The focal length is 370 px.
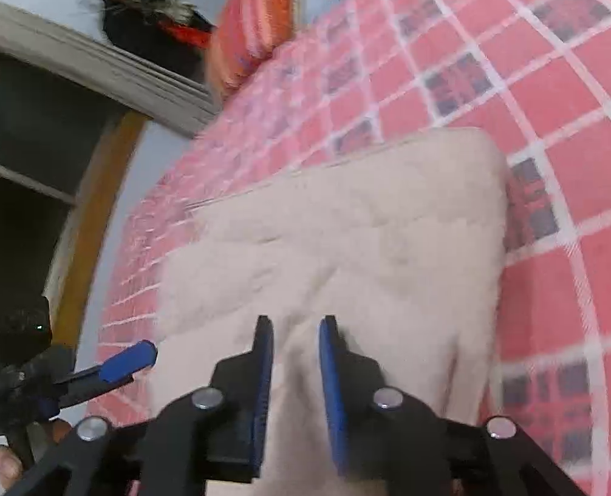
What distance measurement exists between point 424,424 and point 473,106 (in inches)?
6.59

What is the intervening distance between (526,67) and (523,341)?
13.6cm

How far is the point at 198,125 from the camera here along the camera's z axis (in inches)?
76.79

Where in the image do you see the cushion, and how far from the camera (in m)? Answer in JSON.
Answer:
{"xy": [252, 22], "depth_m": 1.106}

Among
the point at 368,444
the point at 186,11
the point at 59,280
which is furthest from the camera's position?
the point at 186,11

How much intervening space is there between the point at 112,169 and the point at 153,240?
1.333 m

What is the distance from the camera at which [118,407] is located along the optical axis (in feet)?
1.715

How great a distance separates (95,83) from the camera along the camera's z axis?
161.2 centimetres

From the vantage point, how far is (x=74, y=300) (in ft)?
4.709

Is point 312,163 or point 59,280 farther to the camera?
point 59,280

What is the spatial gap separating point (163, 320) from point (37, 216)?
5.683 ft

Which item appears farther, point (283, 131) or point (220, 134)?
point (220, 134)

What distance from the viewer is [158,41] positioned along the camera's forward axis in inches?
73.70

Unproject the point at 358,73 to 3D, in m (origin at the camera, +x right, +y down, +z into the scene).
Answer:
(0.044, -0.141, 0.277)

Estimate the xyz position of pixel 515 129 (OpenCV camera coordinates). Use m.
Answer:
(0.101, -0.055, 0.151)

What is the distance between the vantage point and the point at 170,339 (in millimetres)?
208

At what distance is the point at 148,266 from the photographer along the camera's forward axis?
61.2 cm

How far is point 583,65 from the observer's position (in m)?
0.124
